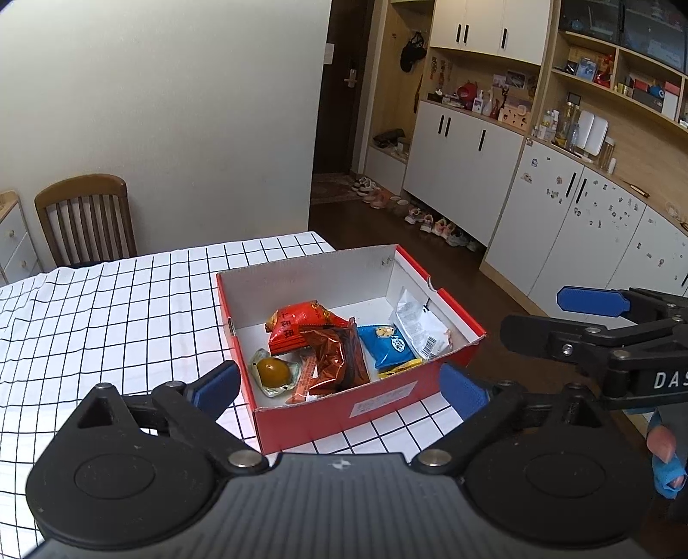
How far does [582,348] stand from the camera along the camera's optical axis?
106mm

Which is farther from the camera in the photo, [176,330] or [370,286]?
[370,286]

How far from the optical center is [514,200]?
5.314 ft

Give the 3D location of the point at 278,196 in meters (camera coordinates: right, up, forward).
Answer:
(-0.257, 0.376, 1.292)

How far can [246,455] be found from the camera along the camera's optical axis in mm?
61

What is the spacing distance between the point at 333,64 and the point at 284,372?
2.801 m

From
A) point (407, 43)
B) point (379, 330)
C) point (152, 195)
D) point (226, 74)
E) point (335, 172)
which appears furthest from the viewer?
point (335, 172)

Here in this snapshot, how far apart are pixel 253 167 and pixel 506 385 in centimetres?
124.3

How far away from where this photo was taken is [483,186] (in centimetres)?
179.5

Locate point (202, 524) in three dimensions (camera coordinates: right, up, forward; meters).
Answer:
(-0.023, -0.039, 0.039)

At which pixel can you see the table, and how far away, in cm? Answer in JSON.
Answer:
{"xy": [108, 310], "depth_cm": 42.6}

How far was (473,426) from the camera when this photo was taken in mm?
71

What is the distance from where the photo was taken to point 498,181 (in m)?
1.685

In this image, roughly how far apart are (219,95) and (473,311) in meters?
1.586

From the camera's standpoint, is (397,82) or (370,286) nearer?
(370,286)

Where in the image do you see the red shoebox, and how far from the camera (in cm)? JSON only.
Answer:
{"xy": [379, 402], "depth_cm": 32.3}

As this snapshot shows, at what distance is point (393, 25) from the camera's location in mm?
2087

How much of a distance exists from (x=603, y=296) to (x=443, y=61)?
99.24 inches

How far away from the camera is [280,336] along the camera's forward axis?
0.367 metres
